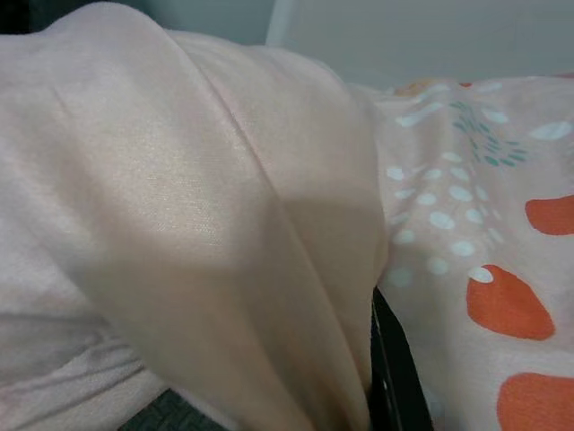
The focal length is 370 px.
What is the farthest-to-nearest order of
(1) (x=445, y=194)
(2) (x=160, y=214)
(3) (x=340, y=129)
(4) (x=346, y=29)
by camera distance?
(4) (x=346, y=29) → (1) (x=445, y=194) → (3) (x=340, y=129) → (2) (x=160, y=214)

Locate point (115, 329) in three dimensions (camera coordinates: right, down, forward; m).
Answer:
(-0.033, 0.022, 0.069)

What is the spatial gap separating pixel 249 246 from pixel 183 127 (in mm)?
25

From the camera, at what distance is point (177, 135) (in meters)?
0.07

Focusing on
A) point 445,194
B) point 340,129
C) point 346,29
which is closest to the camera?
point 340,129

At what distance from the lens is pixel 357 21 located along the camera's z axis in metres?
0.37

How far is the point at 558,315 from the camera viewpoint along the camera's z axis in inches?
3.70

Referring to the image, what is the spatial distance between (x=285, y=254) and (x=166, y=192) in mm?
23

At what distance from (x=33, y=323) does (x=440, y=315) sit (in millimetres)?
90

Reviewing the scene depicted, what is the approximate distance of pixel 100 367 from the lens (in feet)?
0.24

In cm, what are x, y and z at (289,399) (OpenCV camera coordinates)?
(0.0, 3.4, 6.7)

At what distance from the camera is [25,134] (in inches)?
2.47

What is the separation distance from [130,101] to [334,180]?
43 mm

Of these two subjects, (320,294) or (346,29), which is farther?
(346,29)

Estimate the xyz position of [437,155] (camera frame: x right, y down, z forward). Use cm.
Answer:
(5.2, -2.1, 13.0)

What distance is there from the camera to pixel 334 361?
6.8 cm

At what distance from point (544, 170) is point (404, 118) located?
2.22 inches

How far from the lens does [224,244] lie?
0.06 metres

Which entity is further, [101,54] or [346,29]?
[346,29]

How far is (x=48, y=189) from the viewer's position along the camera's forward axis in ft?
0.20

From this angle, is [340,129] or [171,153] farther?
[340,129]

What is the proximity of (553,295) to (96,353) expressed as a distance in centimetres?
11.5

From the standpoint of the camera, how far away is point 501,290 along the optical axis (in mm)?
94
